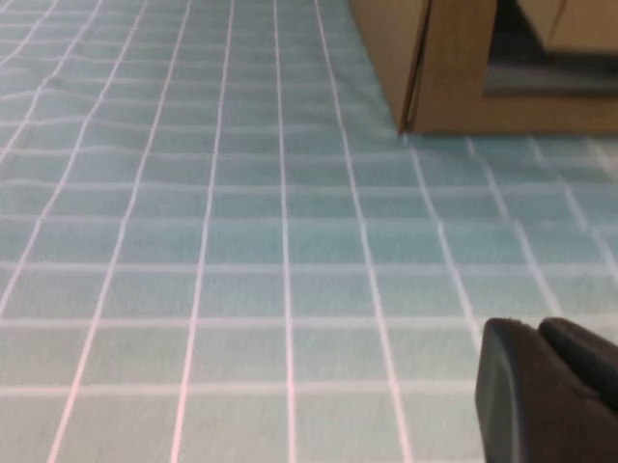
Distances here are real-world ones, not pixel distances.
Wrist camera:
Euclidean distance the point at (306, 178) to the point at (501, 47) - 0.165m
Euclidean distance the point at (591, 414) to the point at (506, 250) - 0.278m
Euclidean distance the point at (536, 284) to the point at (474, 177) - 0.103m
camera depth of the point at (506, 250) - 0.346m
